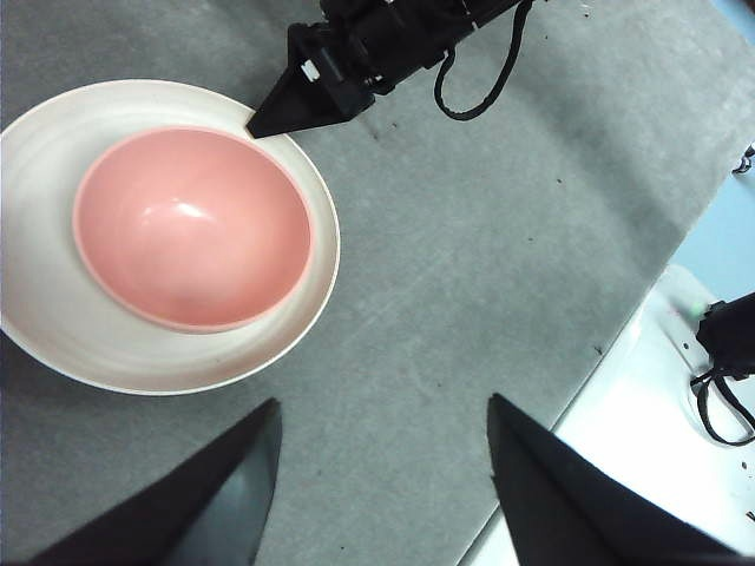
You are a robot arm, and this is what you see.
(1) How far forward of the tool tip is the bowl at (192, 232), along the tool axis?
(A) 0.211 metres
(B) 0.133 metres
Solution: A
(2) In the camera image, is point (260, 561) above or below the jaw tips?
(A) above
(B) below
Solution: B
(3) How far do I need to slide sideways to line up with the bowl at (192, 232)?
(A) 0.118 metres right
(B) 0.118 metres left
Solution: B
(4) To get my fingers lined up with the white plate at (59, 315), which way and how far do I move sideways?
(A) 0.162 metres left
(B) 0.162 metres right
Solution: A
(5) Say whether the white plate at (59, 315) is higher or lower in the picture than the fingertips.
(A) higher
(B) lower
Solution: A
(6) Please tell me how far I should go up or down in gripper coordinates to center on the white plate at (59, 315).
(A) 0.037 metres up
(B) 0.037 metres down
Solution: B
